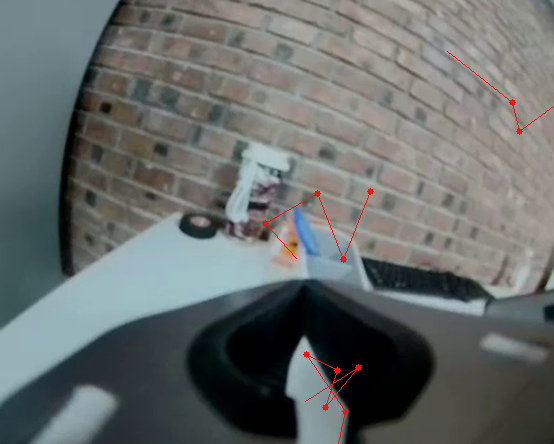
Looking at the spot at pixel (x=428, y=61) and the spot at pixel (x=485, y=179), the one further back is the spot at pixel (x=485, y=179).
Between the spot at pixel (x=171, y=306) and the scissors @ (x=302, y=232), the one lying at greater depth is the scissors @ (x=302, y=232).
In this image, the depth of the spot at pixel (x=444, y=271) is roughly 50.8 cm.
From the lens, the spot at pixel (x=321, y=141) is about 39.6 cm away.
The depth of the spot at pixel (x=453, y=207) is 45.4 cm.
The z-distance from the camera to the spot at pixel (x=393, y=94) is 35.8 cm.
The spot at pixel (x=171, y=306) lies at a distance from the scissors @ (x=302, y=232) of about 18.4 cm.
